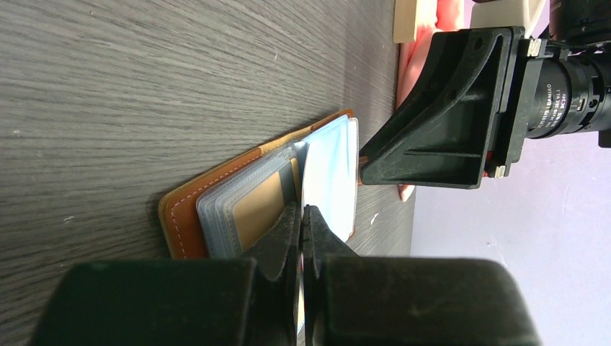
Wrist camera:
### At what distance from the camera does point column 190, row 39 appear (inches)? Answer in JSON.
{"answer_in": 4.2}

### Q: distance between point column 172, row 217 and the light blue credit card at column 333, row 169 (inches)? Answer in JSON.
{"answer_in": 4.4}

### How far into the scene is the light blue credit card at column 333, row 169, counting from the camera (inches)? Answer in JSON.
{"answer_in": 7.6}

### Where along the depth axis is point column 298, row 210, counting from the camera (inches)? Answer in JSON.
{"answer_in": 5.4}

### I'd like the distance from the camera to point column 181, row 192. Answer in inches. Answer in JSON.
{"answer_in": 4.1}

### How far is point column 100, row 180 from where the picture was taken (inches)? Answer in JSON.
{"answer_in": 3.3}

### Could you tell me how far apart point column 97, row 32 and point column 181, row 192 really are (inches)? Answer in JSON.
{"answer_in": 2.0}

